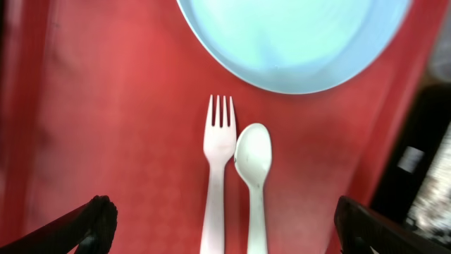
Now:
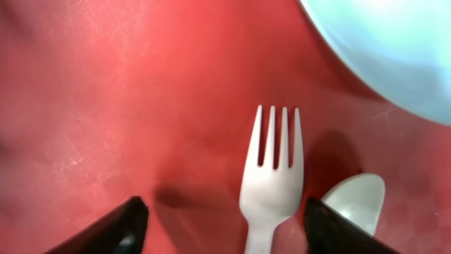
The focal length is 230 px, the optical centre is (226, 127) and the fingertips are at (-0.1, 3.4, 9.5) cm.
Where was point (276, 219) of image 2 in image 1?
[225, 154]
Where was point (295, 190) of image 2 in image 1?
[234, 137]
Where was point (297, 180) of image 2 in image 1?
[234, 132]
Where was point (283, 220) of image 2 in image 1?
[230, 156]
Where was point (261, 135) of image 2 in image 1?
[213, 109]
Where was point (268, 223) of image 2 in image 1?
[221, 158]
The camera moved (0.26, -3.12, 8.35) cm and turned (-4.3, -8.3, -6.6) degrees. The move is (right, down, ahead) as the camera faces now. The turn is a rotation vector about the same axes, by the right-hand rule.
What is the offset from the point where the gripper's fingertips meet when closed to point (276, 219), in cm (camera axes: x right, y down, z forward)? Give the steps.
In image 1: (225, 154)
Lens distortion: small
With the camera's turn undone = (225, 154) rotated by (4.3, 8.3, 6.6) degrees = (256, 138)
Shift in y = 138 - 219 = -81 px
Pixels from centre = 138 - 127 = 11 px
Depth = (focal length * move down - pixels from centre * move ahead) / shift = (230 * (-3.12) - 11 * 8.35) / (-81) = (-717.6 - 91.85) / (-81) = -809.45 / (-81) = 10.0 cm
Right of the camera = (x - centre x) * depth / focal length = (276 - 226) * 10.0 / 230 = 2.2 cm
Down from the camera = (y - centre y) * depth / focal length = (219 - 127) * 10.0 / 230 = 4.0 cm
From the fingertips = (right, down, depth) - fingertips = (2.2, 4.0, 10.0) - (-0.1, 3.4, 9.5) = (2.3, 0.6, 0.5) cm
Between the fingers? maybe
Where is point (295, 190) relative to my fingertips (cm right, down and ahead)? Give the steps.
In image 1: (234, 137)
Lens distortion: small
With the camera's turn undone = (234, 137) rotated by (4.3, 8.3, 6.6) degrees = (267, 123)
Shift in y = 123 - 190 = -67 px
Pixels from centre = 123 - 127 = -4 px
Depth = (focal length * move down - pixels from centre * move ahead) / shift = (230 * (-3.12) - (-4) * 8.35) / (-67) = (-717.6 - (-33.4)) / (-67) = -684.2 / (-67) = 10.2 cm
Right of the camera = (x - centre x) * depth / focal length = (295 - 226) * 10.2 / 230 = 3.1 cm
Down from the camera = (y - centre y) * depth / focal length = (190 - 127) * 10.2 / 230 = 2.8 cm
From the fingertips = (right, down, depth) - fingertips = (3.1, 2.8, 10.2) - (-0.1, 3.4, 9.5) = (3.2, -0.6, 0.7) cm
Between the fingers? maybe
